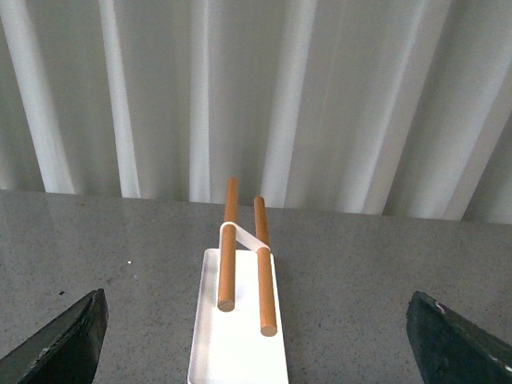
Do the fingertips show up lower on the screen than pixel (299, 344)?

no

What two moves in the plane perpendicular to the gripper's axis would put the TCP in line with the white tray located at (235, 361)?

9 millimetres to the right and 271 millimetres down

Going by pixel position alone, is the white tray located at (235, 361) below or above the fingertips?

below

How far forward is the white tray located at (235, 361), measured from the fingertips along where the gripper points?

approx. 210 millimetres

